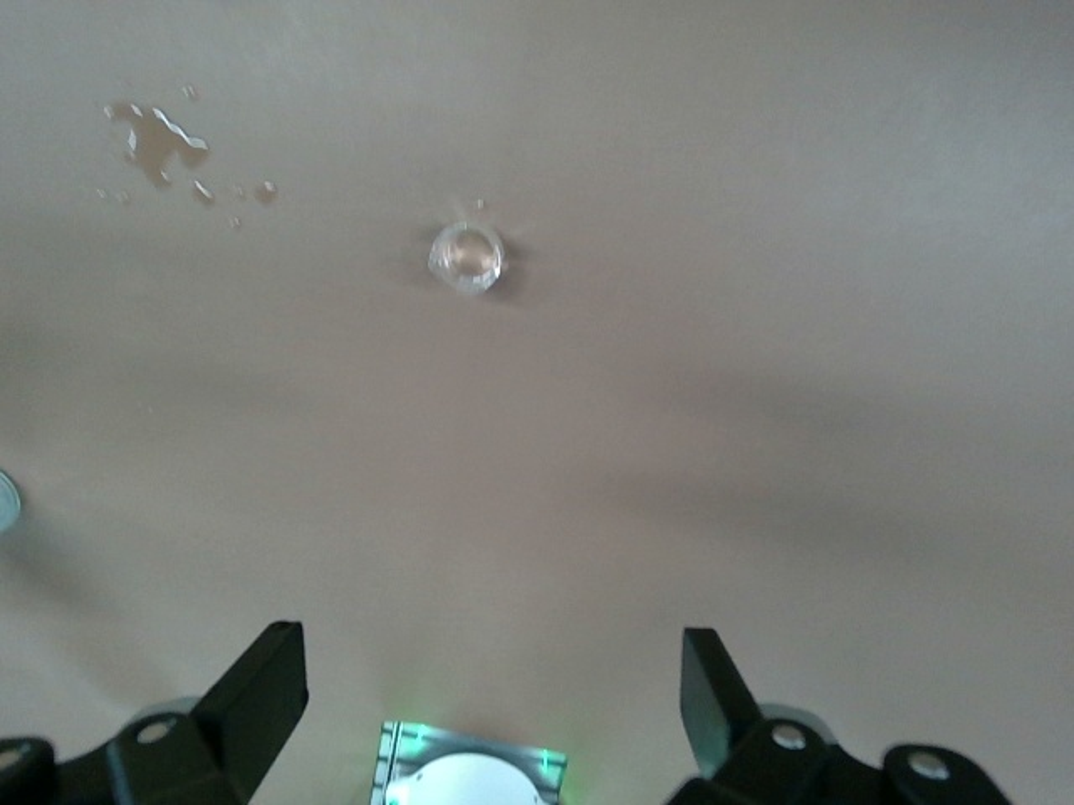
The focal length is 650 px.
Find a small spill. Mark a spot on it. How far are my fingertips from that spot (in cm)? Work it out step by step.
Where the fingertips would meet: at (498, 641), depth: about 16.4 cm
Small spill: at (155, 138), depth: about 49.4 cm
Forward = object depth - fingertip depth = 49.4 - 16.4 = 33.0 cm
Right of the fingertips: about -28.6 cm
Down from the fingertips: about -26.5 cm
Straight-line distance = sqrt(forward^2 + right^2 + down^2) = sqrt(33.0^2 + (-28.6)^2 + (-26.5)^2) = 51.1 cm
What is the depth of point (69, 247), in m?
0.52
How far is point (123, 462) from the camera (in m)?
0.59
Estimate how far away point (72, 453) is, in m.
0.58
